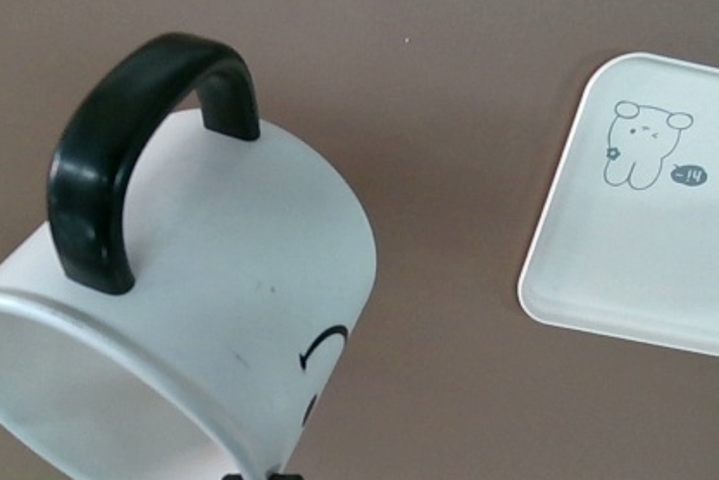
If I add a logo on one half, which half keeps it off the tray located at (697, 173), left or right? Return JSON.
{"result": "left"}
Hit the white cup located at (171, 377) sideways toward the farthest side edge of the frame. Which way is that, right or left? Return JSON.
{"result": "right"}
